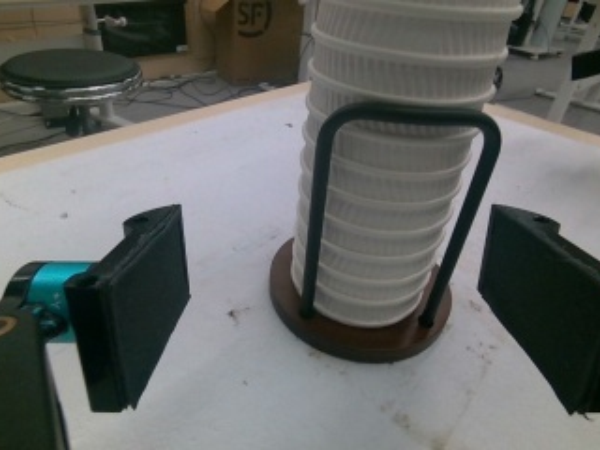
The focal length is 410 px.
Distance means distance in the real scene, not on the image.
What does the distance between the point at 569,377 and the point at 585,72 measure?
414 millimetres

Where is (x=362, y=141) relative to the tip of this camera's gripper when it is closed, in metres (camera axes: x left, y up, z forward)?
(-0.015, 0.040, 0.044)

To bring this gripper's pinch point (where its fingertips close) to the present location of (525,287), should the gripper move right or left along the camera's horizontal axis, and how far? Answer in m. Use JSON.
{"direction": "right", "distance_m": 0.040}

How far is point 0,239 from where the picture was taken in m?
0.263

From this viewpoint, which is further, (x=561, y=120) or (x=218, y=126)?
(x=561, y=120)

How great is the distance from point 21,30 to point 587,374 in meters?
2.001

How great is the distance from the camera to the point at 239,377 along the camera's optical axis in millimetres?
194

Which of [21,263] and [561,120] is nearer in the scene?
[21,263]

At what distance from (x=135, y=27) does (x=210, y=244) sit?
262.7 centimetres

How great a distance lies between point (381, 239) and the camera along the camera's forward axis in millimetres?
180

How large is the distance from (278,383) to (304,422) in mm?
23

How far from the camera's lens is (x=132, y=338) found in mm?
74

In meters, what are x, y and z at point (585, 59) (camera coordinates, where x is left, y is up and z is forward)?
(-0.267, 0.155, 0.377)

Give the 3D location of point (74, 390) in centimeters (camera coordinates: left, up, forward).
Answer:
(10.2, -7.5, 18.2)

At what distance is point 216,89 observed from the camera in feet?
8.447

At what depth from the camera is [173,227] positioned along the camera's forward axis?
9.3cm

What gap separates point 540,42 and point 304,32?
308.2 cm

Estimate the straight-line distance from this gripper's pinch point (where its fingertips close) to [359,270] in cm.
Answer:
8.2

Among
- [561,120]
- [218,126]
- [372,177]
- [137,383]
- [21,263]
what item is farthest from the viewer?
[561,120]

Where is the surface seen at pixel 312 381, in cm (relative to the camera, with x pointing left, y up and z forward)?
(-0.6, -7.6, 19.6)

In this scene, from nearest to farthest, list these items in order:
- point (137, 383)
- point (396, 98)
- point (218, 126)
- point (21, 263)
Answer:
1. point (137, 383)
2. point (396, 98)
3. point (21, 263)
4. point (218, 126)

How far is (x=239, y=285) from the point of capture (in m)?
0.246

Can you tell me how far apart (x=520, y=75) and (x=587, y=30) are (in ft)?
3.813

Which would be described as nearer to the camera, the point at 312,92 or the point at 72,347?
the point at 312,92

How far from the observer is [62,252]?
25.6 centimetres

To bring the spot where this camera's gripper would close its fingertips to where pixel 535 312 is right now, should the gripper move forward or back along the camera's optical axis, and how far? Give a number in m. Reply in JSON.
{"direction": "back", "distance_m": 0.028}

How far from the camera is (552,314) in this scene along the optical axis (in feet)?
0.264
